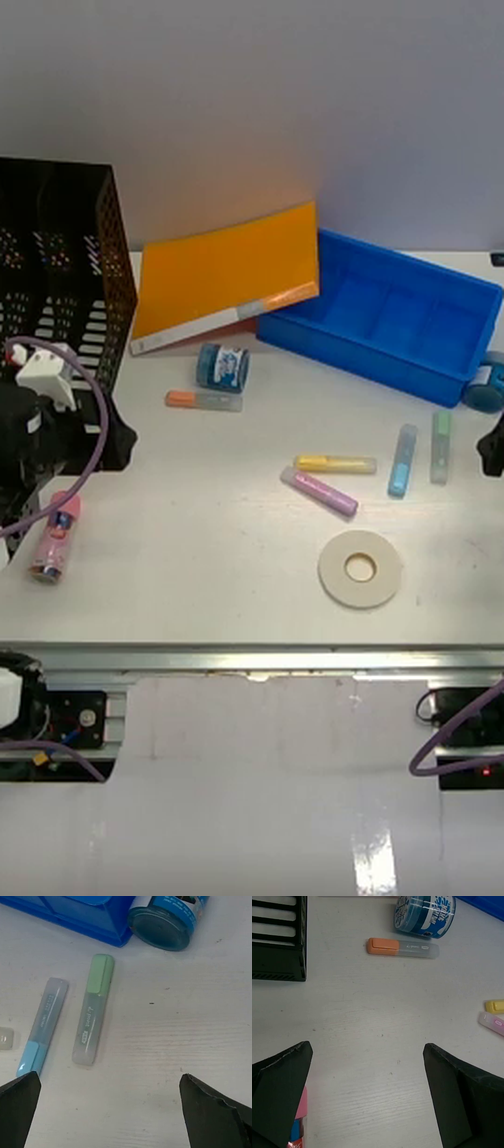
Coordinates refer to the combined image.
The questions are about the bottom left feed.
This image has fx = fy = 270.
Question: Ignoring left-right and up-down, how far ahead of the fingers along the approach axis is the green highlighter at (x=93, y=1009)? Measure in cm. Leave out the unit.
Answer: 12.2

Question: Is the green highlighter at (x=93, y=1009) left or right of the robot hand?
Answer: left

